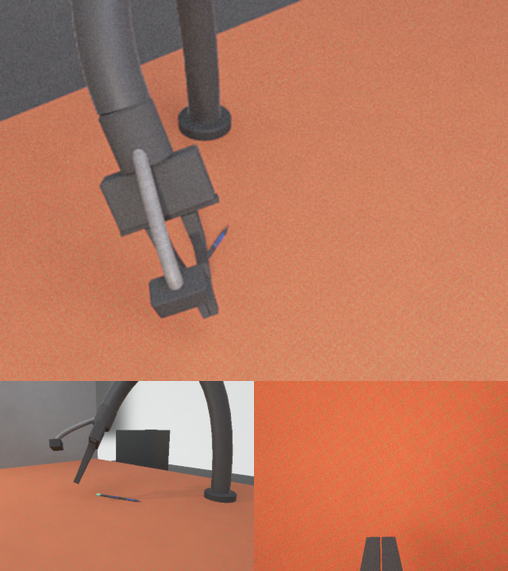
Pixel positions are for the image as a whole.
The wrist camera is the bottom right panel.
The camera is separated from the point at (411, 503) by 143 millimetres.
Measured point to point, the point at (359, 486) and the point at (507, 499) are 126 millimetres apart.
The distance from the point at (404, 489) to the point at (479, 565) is 88 millimetres.
